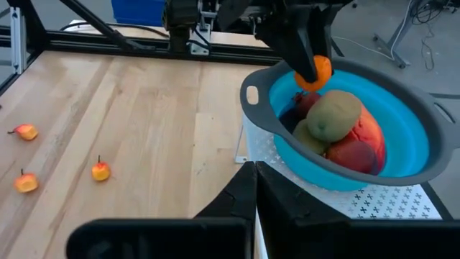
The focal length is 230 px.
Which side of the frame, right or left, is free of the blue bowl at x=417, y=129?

Left

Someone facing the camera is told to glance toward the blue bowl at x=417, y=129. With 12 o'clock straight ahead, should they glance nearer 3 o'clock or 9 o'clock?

9 o'clock

